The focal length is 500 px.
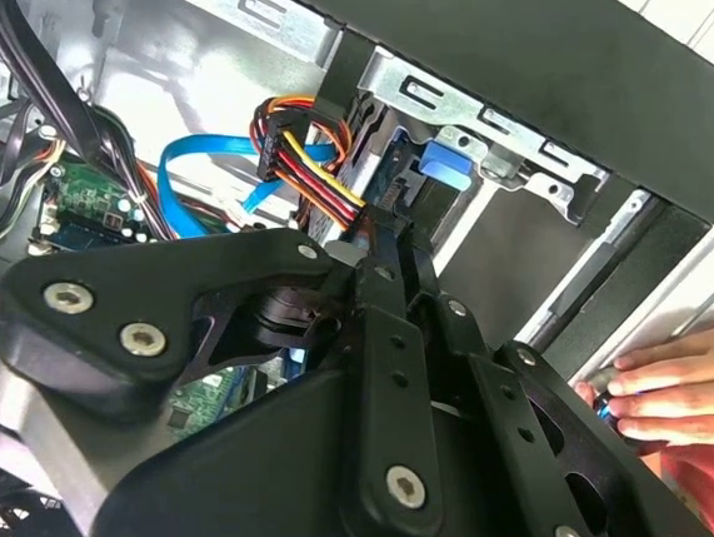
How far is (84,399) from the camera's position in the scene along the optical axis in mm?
66

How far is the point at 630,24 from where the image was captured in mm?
126

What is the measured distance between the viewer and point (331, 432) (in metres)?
0.075

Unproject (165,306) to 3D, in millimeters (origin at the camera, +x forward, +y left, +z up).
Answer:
(76, 29, -6)

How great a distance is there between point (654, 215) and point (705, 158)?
2.1 centimetres

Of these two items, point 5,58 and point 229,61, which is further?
point 229,61

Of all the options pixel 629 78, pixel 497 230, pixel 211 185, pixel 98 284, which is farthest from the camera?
pixel 211 185

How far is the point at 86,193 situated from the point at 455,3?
10.54 inches

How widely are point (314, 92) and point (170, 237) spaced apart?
0.121m

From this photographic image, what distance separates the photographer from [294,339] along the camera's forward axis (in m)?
0.114

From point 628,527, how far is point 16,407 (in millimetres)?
98

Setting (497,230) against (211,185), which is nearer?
(497,230)

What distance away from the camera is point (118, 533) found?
0.051 metres

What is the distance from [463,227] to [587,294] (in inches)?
1.91

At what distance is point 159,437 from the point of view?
0.223ft

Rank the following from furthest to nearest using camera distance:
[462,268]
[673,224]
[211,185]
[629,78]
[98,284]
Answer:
[211,185], [462,268], [673,224], [629,78], [98,284]

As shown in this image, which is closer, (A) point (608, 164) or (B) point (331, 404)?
(B) point (331, 404)

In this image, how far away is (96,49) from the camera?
8.92 inches

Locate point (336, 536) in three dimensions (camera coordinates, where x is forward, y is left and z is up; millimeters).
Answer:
(61, 2, -33)

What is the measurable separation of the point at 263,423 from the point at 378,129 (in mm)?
141

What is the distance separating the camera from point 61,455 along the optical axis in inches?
2.53

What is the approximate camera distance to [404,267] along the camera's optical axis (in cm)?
14.1

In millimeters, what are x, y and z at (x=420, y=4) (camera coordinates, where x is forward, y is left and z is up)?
(122, -16, 65)
